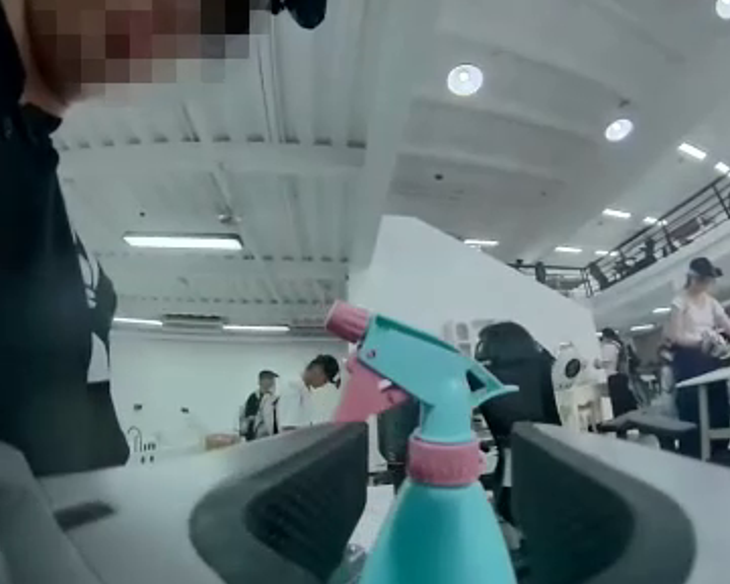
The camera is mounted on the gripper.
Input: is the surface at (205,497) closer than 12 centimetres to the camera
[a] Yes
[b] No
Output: [a] Yes
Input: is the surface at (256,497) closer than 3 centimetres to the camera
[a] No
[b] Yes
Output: [a] No
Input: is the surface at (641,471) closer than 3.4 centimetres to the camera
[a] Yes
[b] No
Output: [b] No
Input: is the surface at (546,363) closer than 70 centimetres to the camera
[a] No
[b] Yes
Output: [a] No
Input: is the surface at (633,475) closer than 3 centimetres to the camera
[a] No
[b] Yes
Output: [a] No
